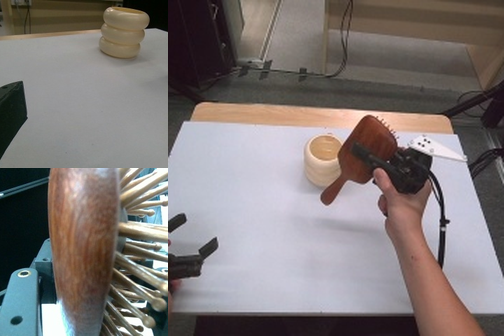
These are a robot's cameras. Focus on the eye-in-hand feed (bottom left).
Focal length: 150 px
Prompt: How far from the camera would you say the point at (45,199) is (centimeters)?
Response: approximately 122.5 cm

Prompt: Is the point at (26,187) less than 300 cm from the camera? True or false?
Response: true

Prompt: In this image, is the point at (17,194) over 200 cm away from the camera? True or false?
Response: false

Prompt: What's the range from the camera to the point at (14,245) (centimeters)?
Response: approximately 115.4 cm

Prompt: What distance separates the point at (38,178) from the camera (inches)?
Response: approximately 45.5 in

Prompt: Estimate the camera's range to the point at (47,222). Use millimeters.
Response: approximately 1279 mm

